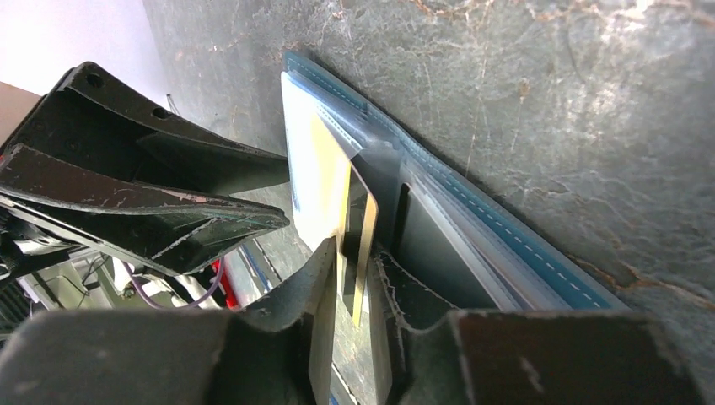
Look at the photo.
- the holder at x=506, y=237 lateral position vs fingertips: 1.5in to the right
